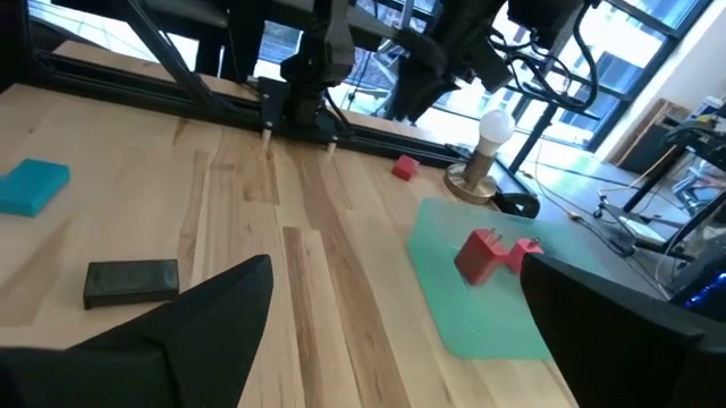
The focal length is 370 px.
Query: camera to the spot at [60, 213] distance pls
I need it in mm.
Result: 327
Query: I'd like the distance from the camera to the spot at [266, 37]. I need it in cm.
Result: 86.0
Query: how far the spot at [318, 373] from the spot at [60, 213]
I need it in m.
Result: 0.271
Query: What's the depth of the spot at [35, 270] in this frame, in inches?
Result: 11.0
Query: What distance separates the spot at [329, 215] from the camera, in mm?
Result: 472
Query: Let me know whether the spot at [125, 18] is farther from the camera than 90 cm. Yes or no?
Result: no
